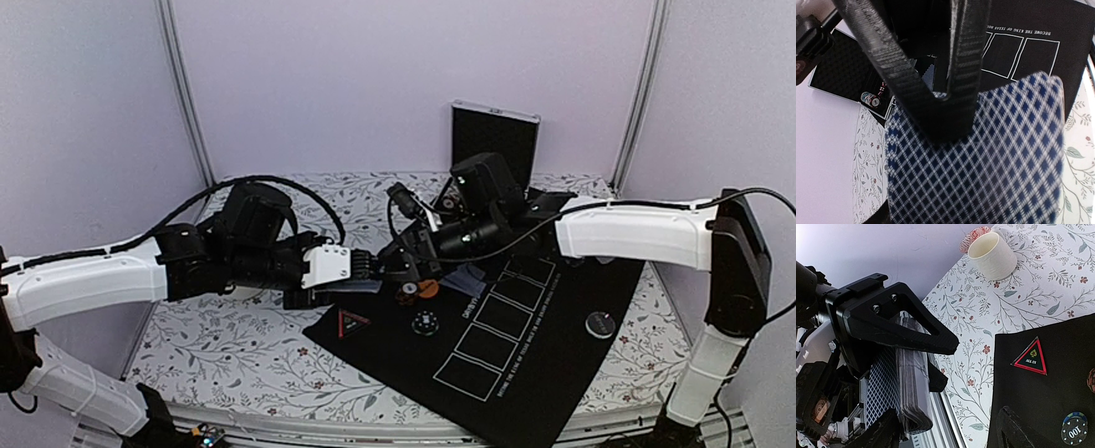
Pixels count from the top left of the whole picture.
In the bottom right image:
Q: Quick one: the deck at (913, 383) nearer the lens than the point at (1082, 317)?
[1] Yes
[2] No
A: [1]
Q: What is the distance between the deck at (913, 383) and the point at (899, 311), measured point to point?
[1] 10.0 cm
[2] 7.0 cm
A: [2]
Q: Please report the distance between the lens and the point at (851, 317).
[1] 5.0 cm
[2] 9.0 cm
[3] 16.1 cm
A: [2]
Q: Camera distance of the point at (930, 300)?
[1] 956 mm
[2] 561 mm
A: [2]
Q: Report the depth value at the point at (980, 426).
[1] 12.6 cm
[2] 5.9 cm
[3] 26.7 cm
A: [3]
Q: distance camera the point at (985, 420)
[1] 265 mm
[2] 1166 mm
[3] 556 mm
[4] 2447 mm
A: [1]
